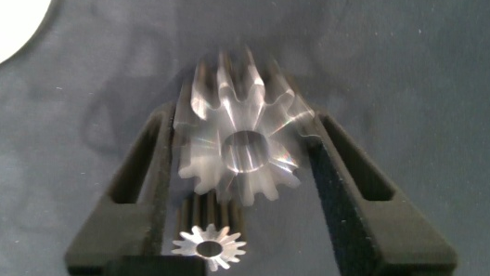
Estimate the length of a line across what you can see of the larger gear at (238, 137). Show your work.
Real size ~ 5.1 cm
Endpoints: (226, 199), (254, 65)
Size in the image = sqrt((254 - 226)**2 + (199 - 65)**2) = 137 px
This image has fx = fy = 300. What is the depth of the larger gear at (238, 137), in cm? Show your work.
Distance = focal length * real size / size in the image = 300 * 5.1 / 137 = 11.2 cm
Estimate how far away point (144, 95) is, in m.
0.14
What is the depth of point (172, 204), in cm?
18.3
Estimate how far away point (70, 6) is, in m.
0.12
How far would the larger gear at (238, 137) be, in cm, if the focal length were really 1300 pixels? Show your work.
Distance = focal length * real size / size in the image = 1300 * 5.1 / 137 = 48.4 cm
